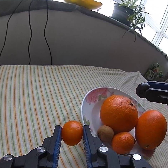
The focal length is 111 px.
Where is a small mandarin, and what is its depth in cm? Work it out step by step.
Location: (72, 133)
Edges: (72, 120), (72, 146)
Size in pixels = 146 − 120 = 26 px
Actual size ≈ 2.8 cm
Depth = focal length × actual size ÷ size in pixels = 111 × 2.8 ÷ 26 = 12.0 cm
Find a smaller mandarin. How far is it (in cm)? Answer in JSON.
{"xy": [123, 142], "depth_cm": 13.9}
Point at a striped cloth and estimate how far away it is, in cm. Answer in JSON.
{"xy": [6, 96], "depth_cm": 19.0}
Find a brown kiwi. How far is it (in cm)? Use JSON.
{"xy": [105, 133], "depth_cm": 15.8}
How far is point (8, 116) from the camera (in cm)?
16.6
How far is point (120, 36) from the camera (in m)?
0.460
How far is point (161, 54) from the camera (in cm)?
63.1
